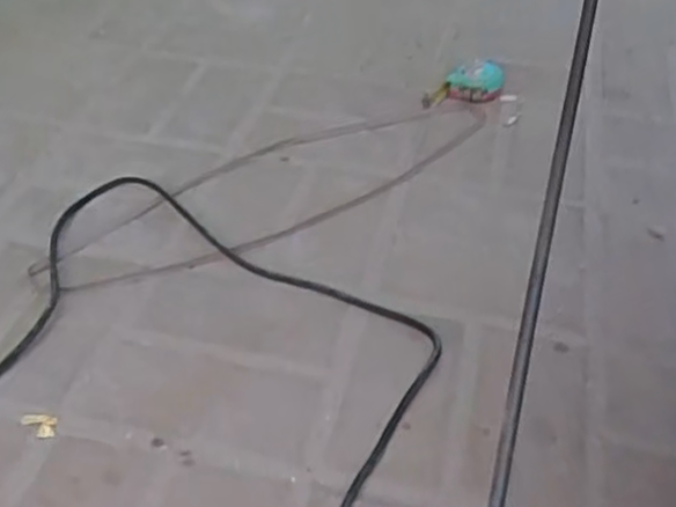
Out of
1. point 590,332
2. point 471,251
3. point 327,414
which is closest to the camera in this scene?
point 327,414

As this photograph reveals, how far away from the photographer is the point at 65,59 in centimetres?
111.7

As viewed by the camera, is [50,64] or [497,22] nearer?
[50,64]

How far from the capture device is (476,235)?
856 mm

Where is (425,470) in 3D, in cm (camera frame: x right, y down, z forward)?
(6.7, 16.6, 63.2)

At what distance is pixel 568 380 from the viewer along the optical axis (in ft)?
2.33

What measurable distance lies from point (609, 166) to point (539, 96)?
172 mm

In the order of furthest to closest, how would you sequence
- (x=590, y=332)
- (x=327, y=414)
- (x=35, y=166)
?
(x=35, y=166) → (x=590, y=332) → (x=327, y=414)

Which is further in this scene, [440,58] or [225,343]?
[440,58]

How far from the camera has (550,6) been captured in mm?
1245

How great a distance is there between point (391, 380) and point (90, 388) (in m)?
0.25

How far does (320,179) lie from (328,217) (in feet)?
0.27

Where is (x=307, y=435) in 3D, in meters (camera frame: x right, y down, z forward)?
(-0.025, 0.146, 0.658)

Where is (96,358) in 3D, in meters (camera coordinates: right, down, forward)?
(-0.210, 0.091, 0.708)

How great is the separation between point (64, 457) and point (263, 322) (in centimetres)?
21.2

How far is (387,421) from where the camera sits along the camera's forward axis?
26.06 inches

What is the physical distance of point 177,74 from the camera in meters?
1.12

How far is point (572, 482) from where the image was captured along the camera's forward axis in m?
0.63

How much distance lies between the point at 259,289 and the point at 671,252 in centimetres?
42.1

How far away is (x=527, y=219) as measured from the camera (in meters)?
0.88

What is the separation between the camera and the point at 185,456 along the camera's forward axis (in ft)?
2.10

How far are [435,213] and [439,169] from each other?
0.08 m

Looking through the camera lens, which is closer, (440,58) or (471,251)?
(471,251)
